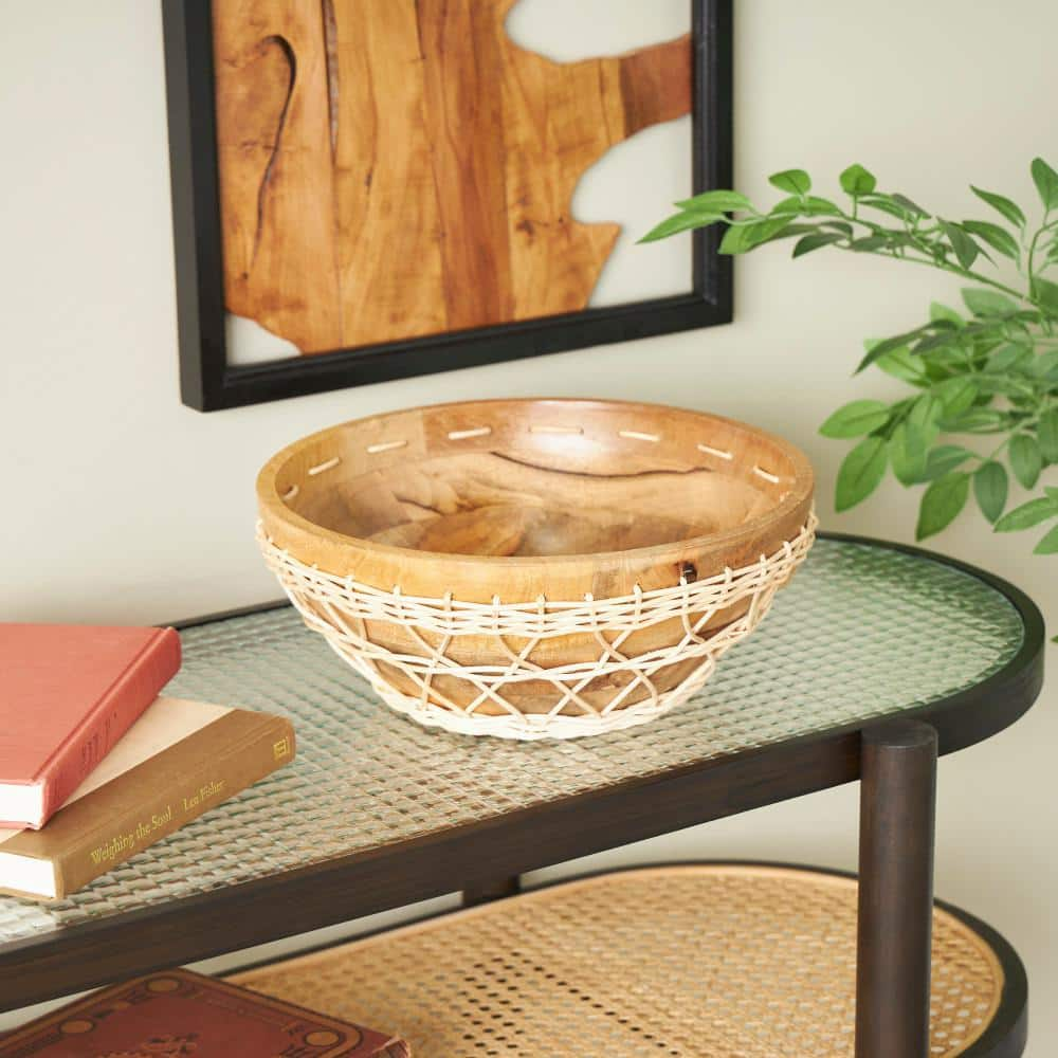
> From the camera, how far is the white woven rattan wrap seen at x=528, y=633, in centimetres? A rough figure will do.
127 cm
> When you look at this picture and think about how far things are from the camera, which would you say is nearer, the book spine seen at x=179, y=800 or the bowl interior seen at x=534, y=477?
The book spine
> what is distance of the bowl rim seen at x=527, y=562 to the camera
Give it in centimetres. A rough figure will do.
126 cm
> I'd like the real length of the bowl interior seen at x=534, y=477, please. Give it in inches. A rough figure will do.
13 in
